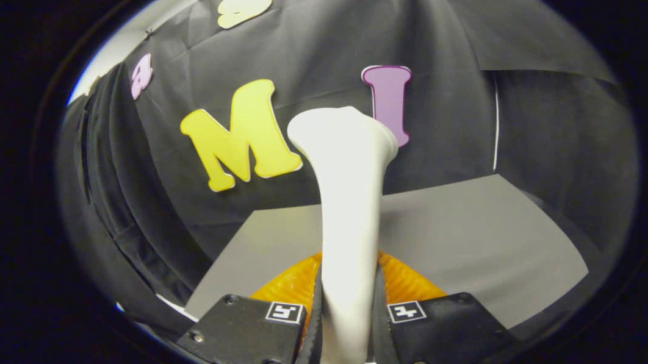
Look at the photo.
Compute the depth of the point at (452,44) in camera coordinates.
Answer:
About 11.8 in from the camera.
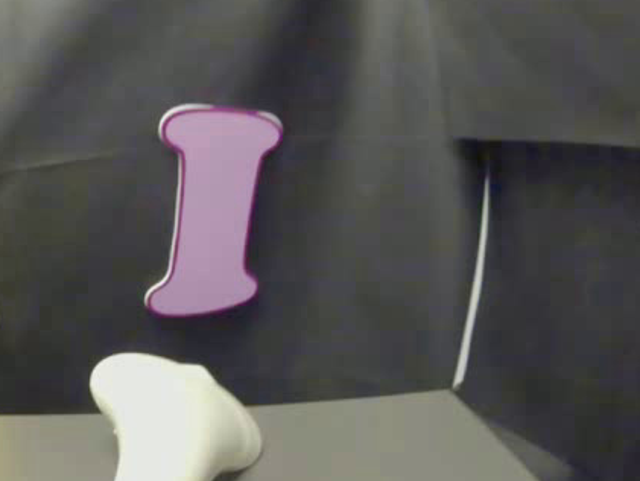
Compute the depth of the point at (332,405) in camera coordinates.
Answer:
About 13.5 in from the camera.
